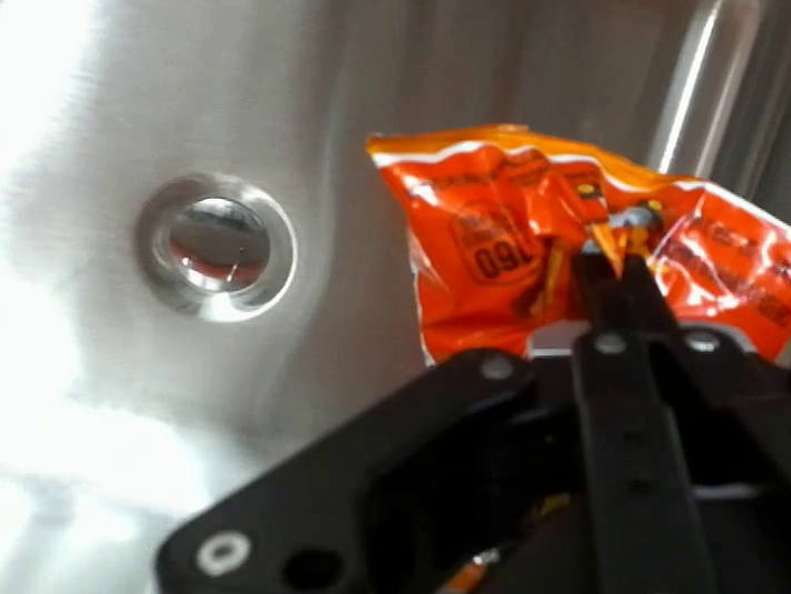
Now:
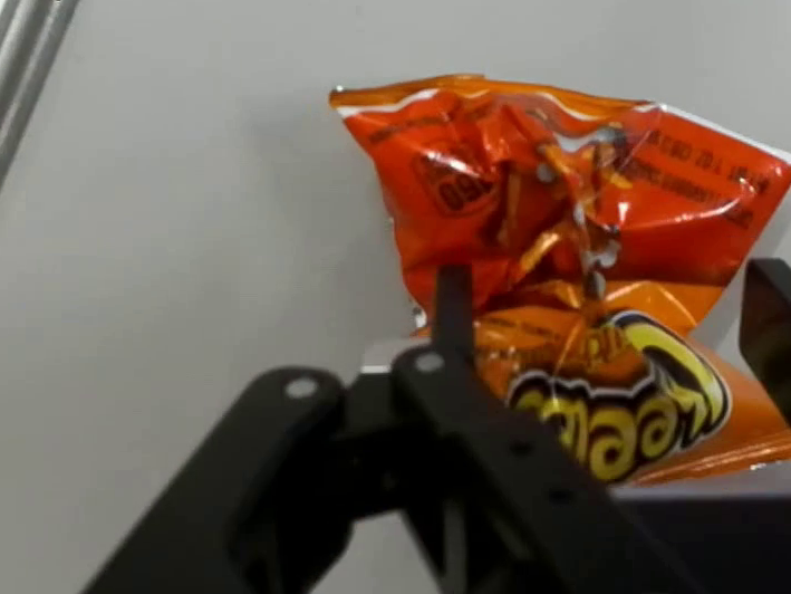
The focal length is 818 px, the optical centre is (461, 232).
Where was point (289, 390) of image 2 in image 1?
on the gripper
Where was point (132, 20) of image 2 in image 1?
out of view
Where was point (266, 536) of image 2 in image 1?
on the gripper
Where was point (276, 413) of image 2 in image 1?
on the gripper
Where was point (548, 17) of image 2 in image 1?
out of view
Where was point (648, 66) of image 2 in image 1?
out of view
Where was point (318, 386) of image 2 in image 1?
on the gripper
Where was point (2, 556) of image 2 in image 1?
out of view
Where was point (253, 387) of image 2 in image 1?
on the gripper
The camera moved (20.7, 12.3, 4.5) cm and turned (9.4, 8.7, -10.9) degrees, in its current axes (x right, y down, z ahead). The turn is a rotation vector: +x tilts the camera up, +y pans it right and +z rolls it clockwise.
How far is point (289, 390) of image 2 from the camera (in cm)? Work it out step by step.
Same point in image 1: it moves with the camera, so can't triangulate
Estimated depth ≈ 11.4 cm
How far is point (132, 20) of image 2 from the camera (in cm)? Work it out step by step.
Same point in image 1: out of view, so can't triangulate
Estimated depth ≈ 20.9 cm
